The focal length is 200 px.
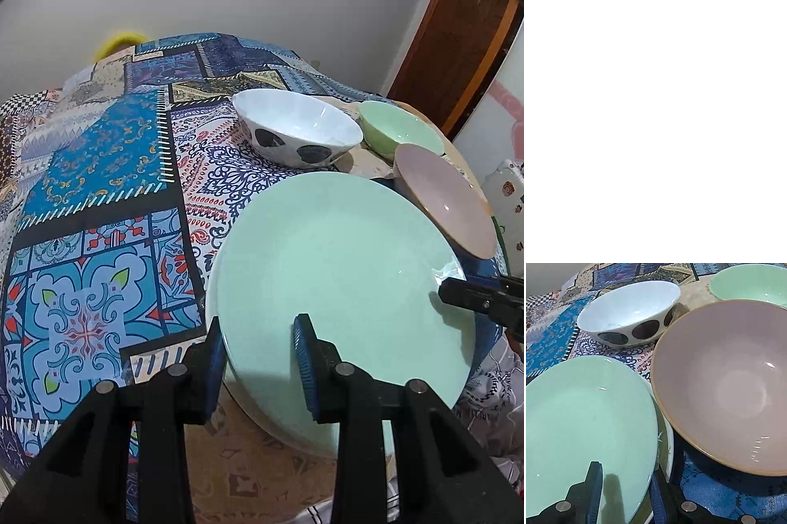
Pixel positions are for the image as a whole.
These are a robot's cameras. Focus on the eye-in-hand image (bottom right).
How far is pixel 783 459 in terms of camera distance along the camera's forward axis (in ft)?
0.318

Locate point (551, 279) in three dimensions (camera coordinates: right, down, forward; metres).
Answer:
(-0.803, -0.981, 1.294)

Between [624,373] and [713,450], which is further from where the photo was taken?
[624,373]

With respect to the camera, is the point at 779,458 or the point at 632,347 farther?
the point at 632,347

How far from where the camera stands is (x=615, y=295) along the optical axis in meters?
0.294

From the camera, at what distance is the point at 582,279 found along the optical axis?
2.258ft

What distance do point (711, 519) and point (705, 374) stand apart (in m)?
0.130

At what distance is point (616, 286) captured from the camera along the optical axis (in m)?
0.445

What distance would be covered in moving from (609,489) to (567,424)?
0.073 m

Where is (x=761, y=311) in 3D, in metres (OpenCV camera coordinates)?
(0.101, -0.079, 0.160)

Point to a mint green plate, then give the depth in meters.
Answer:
[576, 439], 0.147 meters

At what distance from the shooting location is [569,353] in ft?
1.067

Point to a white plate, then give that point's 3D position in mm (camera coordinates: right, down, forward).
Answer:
(665, 439), at (6, 31, 133)

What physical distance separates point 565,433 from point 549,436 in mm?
17

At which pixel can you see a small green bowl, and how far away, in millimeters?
(761, 287), 234 millimeters

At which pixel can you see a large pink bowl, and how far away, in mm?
[753,387], 165 mm

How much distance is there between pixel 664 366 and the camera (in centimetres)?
15.2

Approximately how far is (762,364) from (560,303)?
74.9 centimetres

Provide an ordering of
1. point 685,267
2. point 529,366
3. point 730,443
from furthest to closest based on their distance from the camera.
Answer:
point 685,267, point 529,366, point 730,443

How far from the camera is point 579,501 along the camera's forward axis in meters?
0.071

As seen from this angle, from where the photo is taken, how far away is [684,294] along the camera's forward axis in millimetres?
296
